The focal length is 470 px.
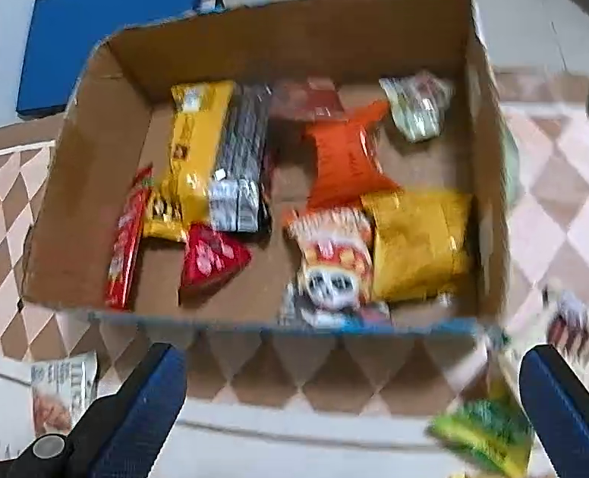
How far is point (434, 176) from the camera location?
14.67 inches

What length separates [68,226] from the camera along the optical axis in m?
0.370

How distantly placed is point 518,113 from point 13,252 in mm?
564

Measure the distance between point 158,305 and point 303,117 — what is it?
20.2 centimetres

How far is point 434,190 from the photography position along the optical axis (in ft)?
1.128

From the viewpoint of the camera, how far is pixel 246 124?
0.398m

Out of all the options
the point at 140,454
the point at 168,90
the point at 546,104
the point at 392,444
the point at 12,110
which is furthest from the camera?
the point at 12,110

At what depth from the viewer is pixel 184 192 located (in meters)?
0.380

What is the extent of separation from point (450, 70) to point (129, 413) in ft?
1.293

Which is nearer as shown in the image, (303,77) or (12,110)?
(303,77)

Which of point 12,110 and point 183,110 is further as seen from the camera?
point 12,110

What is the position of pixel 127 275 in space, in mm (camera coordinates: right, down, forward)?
(-141, 31, 379)

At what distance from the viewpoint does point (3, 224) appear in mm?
510

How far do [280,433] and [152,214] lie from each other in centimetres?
20.9

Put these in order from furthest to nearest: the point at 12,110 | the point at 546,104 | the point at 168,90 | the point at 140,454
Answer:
the point at 12,110 → the point at 168,90 → the point at 546,104 → the point at 140,454

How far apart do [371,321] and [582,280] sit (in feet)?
0.563

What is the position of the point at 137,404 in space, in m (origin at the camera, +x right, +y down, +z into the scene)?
(-0.034, 0.035, 0.093)

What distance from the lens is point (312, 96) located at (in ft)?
1.253

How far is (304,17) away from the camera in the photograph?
0.354 metres

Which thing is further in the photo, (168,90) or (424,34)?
(168,90)

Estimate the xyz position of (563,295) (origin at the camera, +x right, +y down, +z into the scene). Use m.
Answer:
(0.205, 0.045, 0.317)

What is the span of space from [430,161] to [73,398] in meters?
0.396

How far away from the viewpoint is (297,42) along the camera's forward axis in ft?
1.255
